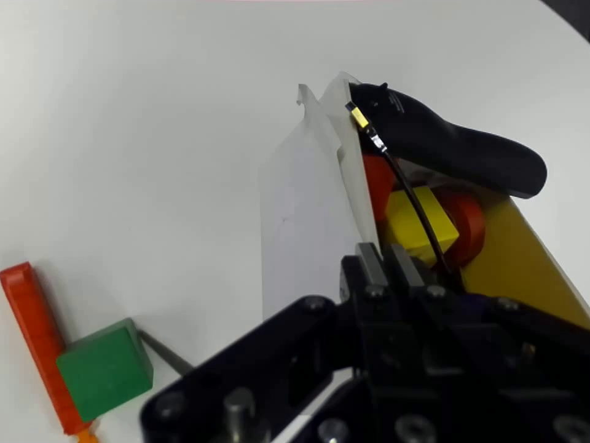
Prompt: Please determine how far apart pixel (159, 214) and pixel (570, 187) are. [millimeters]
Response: Roughly 468 mm.

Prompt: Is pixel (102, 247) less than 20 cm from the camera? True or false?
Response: False

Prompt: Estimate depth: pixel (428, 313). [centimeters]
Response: Pixel (428, 313) sits about 11.4 cm away.

